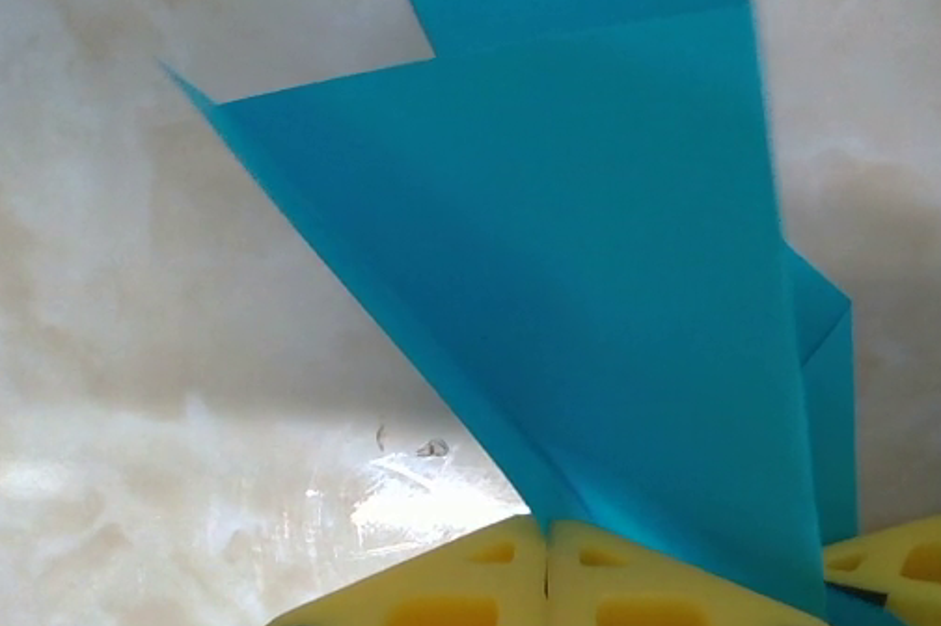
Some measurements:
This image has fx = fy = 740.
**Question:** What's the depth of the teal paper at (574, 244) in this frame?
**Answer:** Close to 12 centimetres.

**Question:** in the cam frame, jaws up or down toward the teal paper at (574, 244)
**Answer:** It's up.

